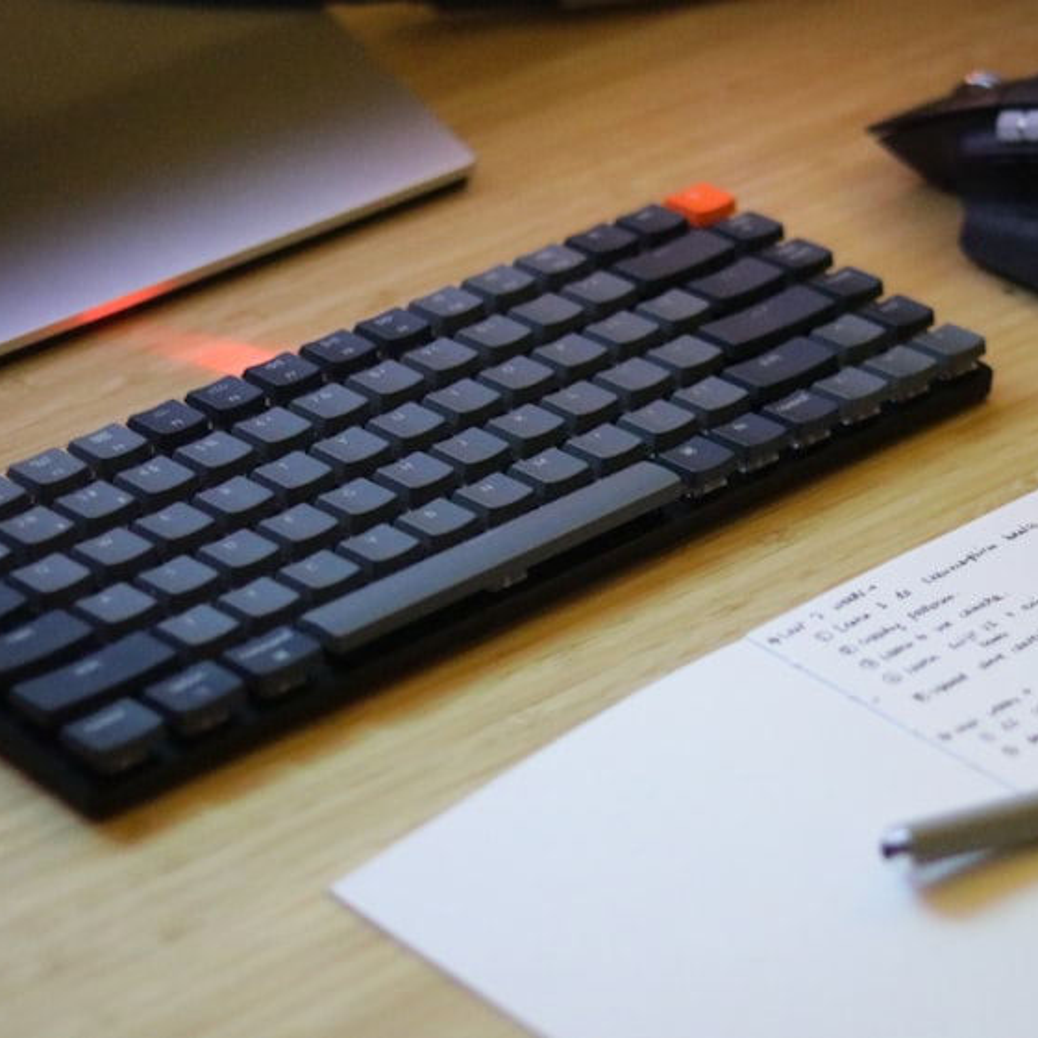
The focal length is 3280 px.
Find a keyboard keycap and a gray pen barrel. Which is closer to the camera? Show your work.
Keyboard keycap: pixel (491, 557), depth ≈ 84.5 cm
Gray pen barrel: pixel (1011, 820), depth ≈ 76.0 cm
Depths: 76.0 < 84.5
Closer: gray pen barrel
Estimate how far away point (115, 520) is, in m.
0.853
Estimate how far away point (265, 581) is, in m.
0.829
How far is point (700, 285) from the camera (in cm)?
96.4
